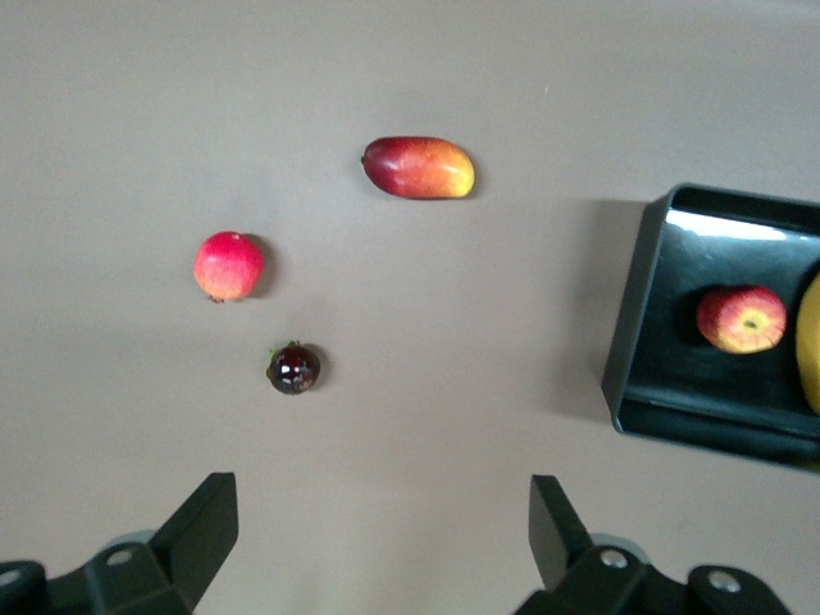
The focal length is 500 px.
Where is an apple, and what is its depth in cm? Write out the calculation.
Position in the image: (741, 319)
Opposite edges: (741, 285), (741, 352)
Size in pixels = 352 - 285 = 67 px
True size ~ 6.7 cm
Depth = focal length * true size / size in pixels = 500 * 6.7 / 67 = 50.0 cm
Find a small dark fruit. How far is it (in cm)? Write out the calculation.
Position in the image: (295, 368)
Opposite edges: (270, 380), (317, 356)
Size in pixels = sqrt((317 - 270)**2 + (380 - 356)**2) = 53 px
True size ~ 6.1 cm
Depth = focal length * true size / size in pixels = 500 * 6.1 / 53 = 57.5 cm
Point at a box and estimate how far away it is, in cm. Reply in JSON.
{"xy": [675, 390], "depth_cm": 56.6}
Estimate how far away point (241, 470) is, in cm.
67.1
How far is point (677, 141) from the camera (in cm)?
52.3
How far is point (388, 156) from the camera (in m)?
0.521
